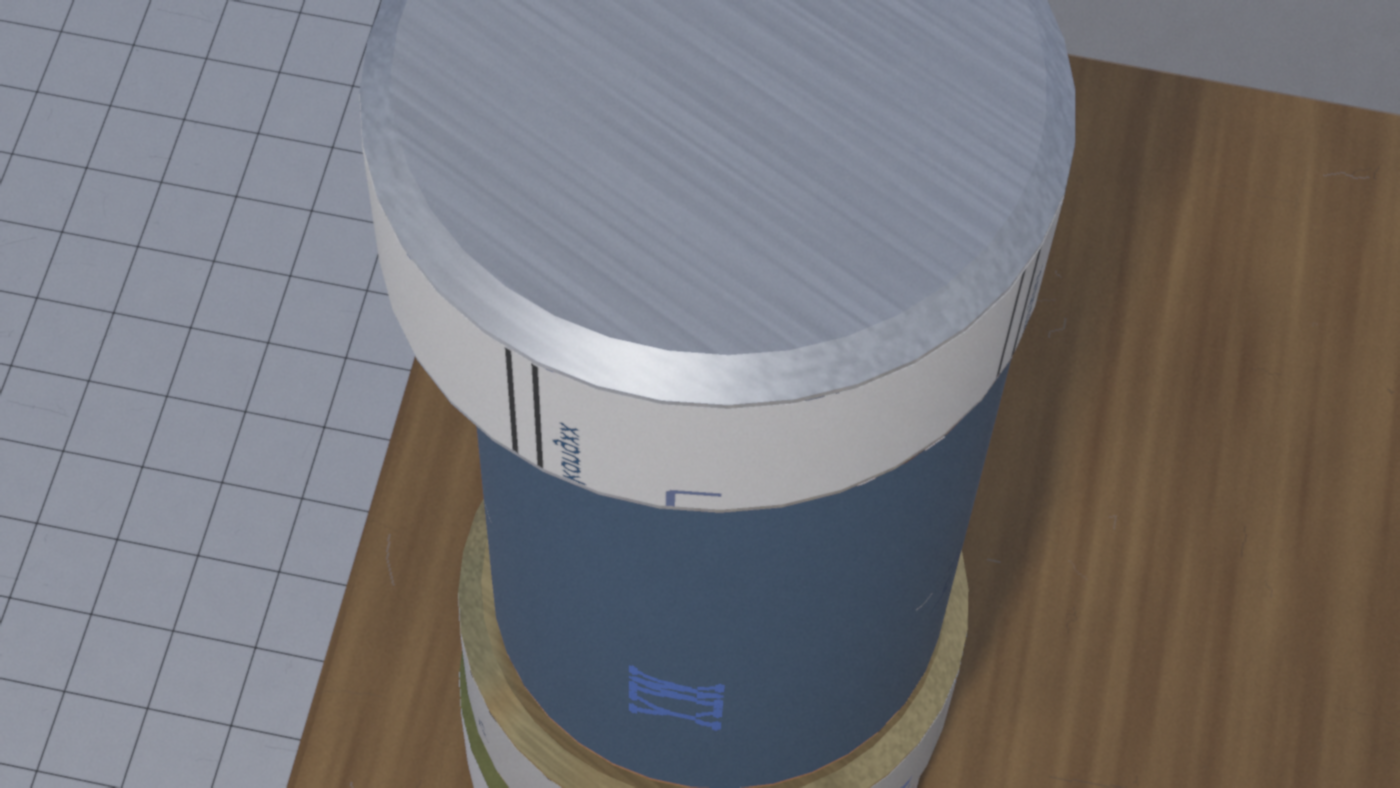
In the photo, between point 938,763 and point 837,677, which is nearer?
point 837,677

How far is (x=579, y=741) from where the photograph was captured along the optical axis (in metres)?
0.421

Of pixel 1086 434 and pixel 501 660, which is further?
pixel 1086 434

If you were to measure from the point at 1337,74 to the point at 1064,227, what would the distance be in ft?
0.951

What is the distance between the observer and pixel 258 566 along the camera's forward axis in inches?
50.38

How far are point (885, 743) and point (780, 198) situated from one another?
5.84 inches

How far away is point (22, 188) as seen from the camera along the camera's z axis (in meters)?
1.379

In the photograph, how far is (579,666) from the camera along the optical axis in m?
0.395

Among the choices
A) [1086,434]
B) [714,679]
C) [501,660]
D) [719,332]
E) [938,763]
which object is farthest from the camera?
[1086,434]

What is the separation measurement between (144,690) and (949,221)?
39.30 inches

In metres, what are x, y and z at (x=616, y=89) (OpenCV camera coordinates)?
(-0.010, -0.036, 0.312)

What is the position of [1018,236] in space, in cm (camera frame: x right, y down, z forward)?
(3.6, -1.8, 30.6)

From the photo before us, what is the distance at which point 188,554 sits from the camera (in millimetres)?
1282

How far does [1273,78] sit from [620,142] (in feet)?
1.816

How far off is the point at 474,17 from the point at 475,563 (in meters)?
0.147

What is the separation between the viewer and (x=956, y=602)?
443mm

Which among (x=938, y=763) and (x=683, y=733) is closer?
(x=683, y=733)

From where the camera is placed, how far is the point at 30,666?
1.252 meters

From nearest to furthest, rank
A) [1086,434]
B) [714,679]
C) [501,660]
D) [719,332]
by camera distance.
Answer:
[719,332]
[714,679]
[501,660]
[1086,434]

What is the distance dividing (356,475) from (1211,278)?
80.0 centimetres

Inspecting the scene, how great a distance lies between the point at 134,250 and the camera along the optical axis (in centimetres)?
136.3

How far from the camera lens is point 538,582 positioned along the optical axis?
0.381m

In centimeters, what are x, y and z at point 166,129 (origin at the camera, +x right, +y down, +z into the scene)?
(-27.9, -13.8, 139.9)
